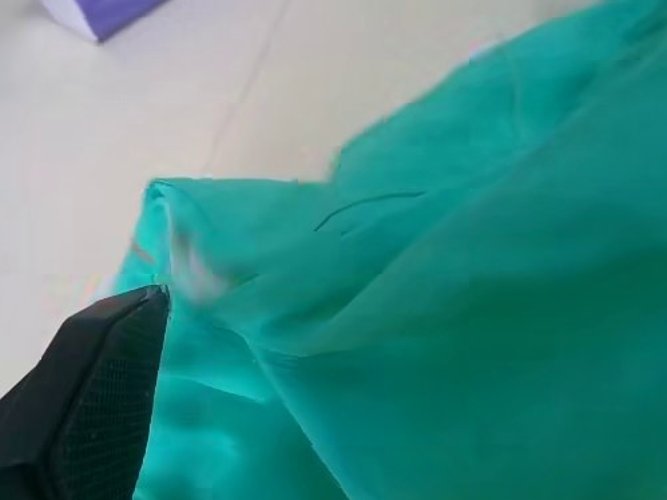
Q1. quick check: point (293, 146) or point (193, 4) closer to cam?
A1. Looks like point (293, 146).

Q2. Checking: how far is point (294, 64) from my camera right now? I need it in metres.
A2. 0.276 metres, roughly.

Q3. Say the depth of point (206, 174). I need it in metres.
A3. It's about 0.227 metres away.

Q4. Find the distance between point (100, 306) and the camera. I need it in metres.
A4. 0.084 metres.

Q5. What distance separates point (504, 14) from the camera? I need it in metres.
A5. 0.258 metres or so.

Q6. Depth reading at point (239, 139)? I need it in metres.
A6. Its depth is about 0.242 metres.

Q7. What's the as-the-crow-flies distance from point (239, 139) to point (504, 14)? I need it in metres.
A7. Best guess: 0.141 metres.

